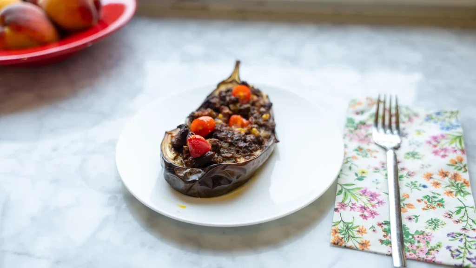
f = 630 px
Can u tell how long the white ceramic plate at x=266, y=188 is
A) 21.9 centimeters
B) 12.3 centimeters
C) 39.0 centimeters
A
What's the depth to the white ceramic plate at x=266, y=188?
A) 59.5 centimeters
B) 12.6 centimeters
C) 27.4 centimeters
A
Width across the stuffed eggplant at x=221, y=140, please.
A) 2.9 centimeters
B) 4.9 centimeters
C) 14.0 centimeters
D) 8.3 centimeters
D
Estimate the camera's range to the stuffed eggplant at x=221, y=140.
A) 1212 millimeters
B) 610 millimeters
B
